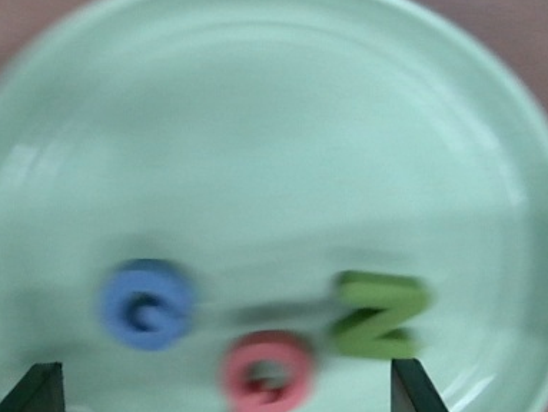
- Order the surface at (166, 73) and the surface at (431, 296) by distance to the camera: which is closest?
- the surface at (166, 73)
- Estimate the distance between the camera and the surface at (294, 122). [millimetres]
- around 175 millimetres
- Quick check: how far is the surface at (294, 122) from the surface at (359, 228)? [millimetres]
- around 42 millimetres
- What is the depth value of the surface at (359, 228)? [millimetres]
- around 187 millimetres
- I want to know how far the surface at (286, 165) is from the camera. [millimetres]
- around 180 millimetres
